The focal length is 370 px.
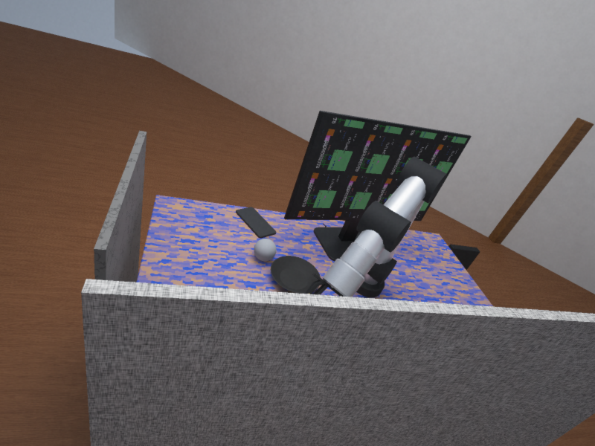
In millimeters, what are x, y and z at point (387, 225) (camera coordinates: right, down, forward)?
(194, 6, 789)

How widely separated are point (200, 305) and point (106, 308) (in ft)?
0.333

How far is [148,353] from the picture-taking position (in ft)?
1.553

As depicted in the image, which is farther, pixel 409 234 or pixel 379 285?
pixel 409 234

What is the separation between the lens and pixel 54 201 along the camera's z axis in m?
2.158

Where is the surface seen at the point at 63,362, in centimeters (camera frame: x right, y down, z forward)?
(-92.6, 55.2, 145.5)

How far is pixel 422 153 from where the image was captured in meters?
1.136

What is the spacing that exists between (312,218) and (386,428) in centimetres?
60.0

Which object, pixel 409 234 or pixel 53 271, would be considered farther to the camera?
pixel 53 271

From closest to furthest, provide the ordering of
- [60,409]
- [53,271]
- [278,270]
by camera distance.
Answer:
[278,270] < [60,409] < [53,271]

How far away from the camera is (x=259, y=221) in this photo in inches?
48.57

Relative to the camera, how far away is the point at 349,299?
50.1cm

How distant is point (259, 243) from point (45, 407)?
40.27 inches

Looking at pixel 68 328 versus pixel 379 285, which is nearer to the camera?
pixel 379 285

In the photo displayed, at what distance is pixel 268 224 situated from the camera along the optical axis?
1.239 meters

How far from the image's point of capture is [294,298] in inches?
18.66

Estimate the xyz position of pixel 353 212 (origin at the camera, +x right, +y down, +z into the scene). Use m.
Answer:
(0.182, -0.035, 1.193)

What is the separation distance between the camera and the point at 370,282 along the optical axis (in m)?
1.092

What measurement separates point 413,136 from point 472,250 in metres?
1.705

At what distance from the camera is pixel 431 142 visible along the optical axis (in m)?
1.118

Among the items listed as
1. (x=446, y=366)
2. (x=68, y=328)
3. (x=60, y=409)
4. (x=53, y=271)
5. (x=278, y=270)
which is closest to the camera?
(x=446, y=366)

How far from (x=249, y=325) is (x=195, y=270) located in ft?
1.817

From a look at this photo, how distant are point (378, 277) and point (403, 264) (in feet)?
0.910
